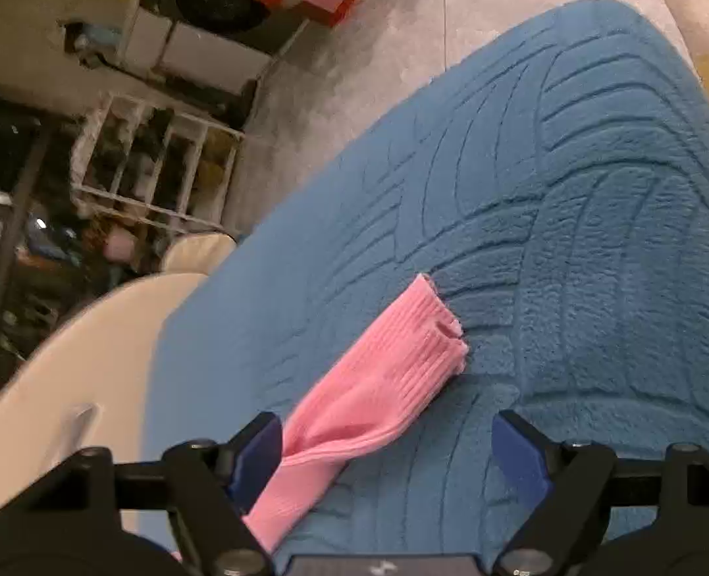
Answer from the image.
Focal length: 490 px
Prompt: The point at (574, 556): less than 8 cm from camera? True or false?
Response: true

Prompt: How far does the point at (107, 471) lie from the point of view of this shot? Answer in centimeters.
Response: ~8.0 cm

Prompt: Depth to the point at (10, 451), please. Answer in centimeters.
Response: ~75.6 cm

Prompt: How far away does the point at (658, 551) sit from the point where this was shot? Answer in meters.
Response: ~0.051 m

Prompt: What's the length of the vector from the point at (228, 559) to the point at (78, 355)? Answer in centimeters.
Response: ~96.5 cm

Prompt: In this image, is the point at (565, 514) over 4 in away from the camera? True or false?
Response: false

